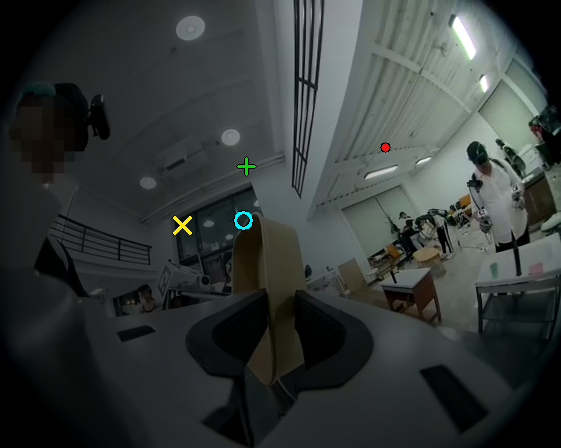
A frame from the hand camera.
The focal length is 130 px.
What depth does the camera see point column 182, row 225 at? 14.5 ft
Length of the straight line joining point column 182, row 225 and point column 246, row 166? 10.9 ft
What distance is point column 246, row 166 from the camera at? 13.7 ft
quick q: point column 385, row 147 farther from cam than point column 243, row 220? No
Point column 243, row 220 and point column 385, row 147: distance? 14.7 ft
